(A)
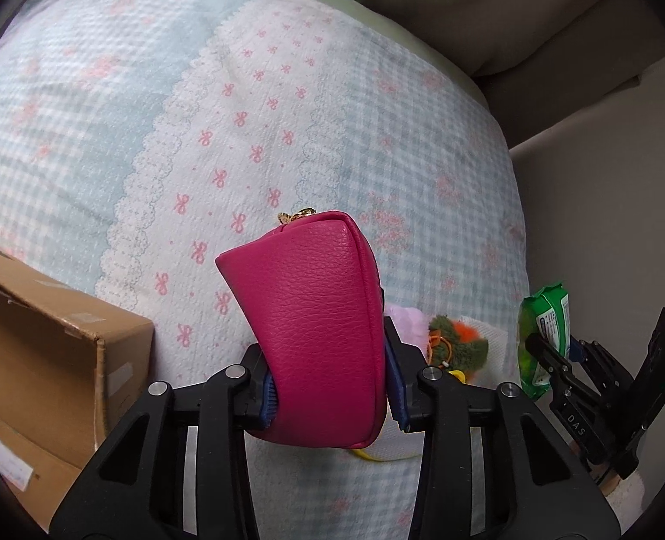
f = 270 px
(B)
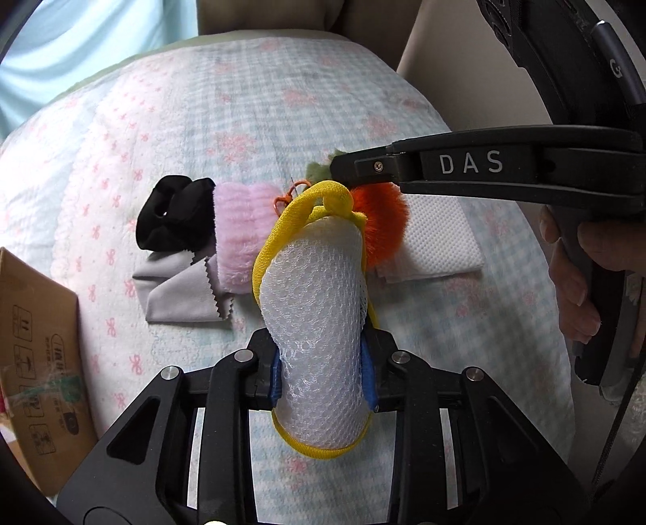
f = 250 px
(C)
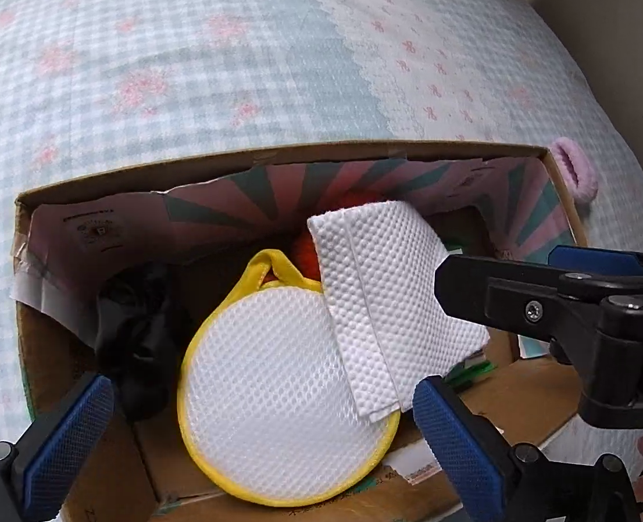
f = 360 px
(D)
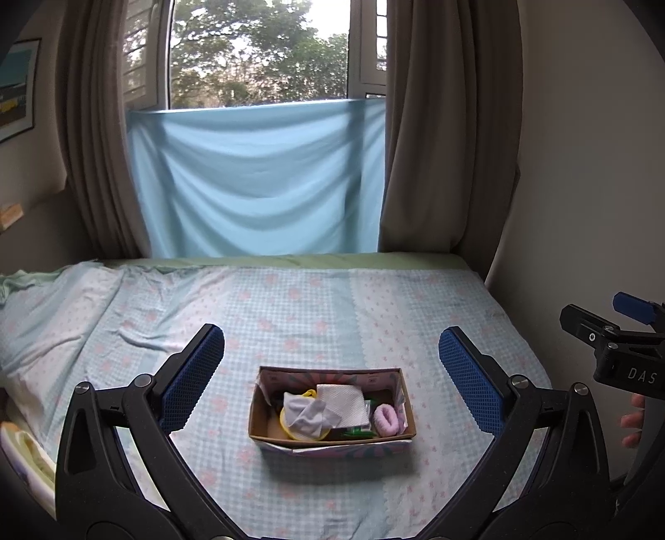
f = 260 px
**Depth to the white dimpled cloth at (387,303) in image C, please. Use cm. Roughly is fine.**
17

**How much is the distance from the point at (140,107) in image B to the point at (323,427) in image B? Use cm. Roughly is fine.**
41

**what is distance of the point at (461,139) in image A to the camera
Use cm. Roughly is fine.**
33

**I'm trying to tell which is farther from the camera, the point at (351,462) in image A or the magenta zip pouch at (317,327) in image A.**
point at (351,462) in image A

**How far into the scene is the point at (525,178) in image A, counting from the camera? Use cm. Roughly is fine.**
53

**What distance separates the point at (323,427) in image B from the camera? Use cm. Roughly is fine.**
7

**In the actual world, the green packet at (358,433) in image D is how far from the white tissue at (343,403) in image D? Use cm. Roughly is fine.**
8

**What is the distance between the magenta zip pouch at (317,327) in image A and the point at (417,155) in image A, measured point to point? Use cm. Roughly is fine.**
27

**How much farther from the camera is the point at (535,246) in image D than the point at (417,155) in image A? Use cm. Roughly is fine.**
49

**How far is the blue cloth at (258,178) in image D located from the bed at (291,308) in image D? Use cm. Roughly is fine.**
62

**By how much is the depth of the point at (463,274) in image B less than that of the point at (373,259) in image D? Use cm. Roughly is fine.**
84

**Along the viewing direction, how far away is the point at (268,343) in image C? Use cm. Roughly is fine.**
15

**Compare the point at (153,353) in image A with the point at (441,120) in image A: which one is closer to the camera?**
point at (153,353) in image A

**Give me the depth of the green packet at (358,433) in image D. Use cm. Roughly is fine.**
44

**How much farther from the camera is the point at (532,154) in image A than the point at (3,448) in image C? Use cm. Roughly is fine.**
45

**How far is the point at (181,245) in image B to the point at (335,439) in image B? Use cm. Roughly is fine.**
16

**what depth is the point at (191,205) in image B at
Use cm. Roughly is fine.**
15

